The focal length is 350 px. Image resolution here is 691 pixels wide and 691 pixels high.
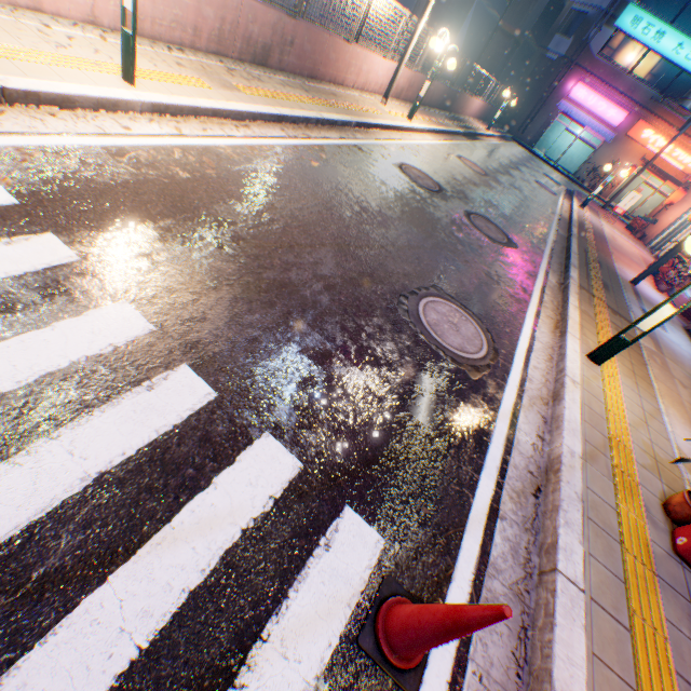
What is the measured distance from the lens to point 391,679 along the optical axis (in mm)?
1795

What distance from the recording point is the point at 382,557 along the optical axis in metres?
2.18

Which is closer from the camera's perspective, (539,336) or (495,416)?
(495,416)

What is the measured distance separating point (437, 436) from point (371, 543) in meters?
1.17

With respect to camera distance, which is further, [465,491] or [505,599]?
[465,491]

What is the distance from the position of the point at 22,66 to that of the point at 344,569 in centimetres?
561

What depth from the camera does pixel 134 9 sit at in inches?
153

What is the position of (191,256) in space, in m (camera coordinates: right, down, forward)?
(-1.42, -0.82, 3.18)

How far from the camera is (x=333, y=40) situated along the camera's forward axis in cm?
880

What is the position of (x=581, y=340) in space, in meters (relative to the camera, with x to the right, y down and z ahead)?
(3.78, -0.08, 5.54)

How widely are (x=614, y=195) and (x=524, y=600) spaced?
27082 mm

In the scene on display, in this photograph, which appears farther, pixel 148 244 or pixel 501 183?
pixel 501 183

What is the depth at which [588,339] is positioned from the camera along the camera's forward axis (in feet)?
18.8

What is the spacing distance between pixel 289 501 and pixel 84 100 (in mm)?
4740

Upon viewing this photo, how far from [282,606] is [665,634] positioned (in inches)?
110

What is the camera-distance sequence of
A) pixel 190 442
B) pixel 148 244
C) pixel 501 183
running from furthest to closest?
pixel 501 183, pixel 148 244, pixel 190 442

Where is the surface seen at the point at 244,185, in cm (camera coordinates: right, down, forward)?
(-130, -207, 446)

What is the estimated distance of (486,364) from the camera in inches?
166

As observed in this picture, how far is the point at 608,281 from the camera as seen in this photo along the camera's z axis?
365 inches

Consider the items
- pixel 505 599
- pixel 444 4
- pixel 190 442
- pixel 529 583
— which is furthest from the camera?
pixel 444 4

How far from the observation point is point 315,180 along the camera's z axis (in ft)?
18.2

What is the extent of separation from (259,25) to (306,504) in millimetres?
8994

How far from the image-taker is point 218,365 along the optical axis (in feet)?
8.39
